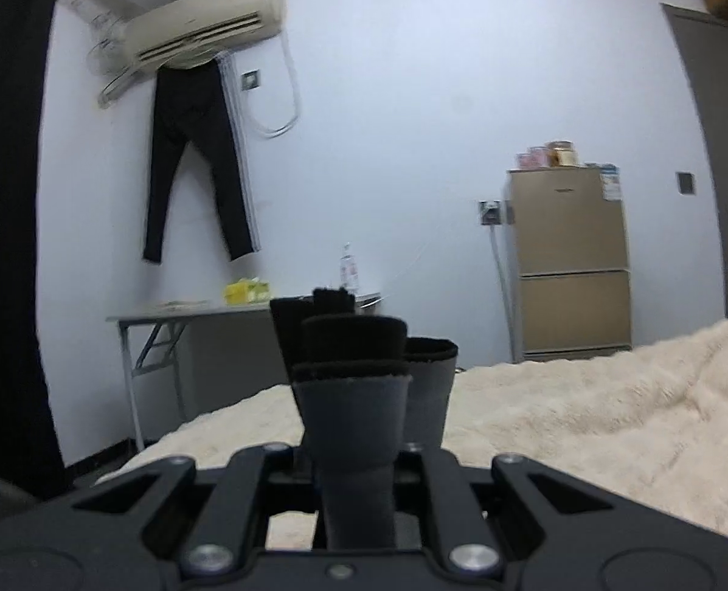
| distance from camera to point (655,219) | 160 cm. |
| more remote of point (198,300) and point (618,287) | Point (198,300). |
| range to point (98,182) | 195 cm. |
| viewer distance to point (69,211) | 178 cm. |
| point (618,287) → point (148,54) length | 228 cm. |
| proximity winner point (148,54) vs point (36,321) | Point (36,321). |
